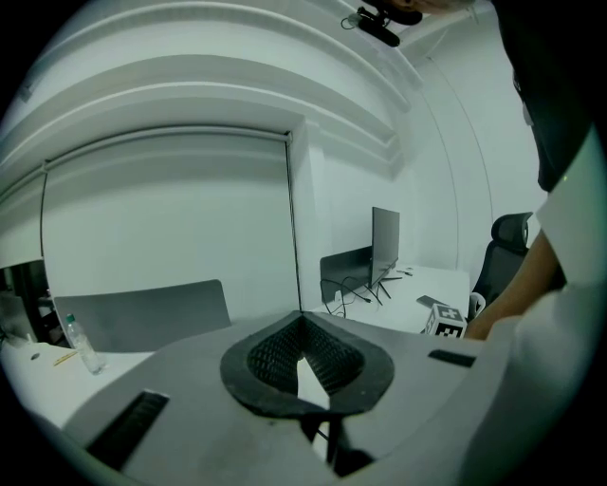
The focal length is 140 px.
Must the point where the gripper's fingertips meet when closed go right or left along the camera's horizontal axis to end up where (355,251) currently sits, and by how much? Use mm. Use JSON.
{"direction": "right", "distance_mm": 288}

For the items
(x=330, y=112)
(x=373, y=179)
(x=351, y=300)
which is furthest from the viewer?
(x=373, y=179)

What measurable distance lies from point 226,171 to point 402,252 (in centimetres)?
157.1

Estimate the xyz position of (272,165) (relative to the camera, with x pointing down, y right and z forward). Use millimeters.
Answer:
(-458, -177, 791)

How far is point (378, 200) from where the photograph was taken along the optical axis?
41.44 inches

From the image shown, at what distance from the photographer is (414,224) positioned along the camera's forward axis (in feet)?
3.672

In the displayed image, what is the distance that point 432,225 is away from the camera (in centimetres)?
100.2

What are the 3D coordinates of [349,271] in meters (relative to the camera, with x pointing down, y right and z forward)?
(0.168, 0.262, 0.761)

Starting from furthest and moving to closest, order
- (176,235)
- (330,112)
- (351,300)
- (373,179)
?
1. (373,179)
2. (330,112)
3. (351,300)
4. (176,235)

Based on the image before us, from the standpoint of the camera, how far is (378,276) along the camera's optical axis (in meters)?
0.657

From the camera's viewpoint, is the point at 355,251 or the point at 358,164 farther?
the point at 358,164

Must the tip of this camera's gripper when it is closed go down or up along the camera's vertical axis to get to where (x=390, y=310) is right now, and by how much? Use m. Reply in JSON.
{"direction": "down", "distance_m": 0.265}

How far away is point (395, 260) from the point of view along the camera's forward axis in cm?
92.1

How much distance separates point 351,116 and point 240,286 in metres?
1.412

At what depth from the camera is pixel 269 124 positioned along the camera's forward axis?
2.282ft

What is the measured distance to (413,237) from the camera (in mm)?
1146

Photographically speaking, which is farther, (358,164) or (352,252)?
(358,164)

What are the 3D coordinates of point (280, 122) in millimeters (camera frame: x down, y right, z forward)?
(-697, -128, 691)

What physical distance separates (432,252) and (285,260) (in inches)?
50.04

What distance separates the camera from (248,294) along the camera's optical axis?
75.4 centimetres

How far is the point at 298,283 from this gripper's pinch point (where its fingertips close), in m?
0.836

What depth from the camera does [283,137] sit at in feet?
2.548

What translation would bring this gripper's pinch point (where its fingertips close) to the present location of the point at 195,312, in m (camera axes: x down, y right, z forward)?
(0.190, -0.372, 0.283)

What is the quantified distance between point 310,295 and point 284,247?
0.332m

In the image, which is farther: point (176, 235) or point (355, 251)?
point (355, 251)

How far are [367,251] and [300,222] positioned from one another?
1.475ft

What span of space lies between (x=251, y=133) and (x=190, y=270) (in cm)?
81.4
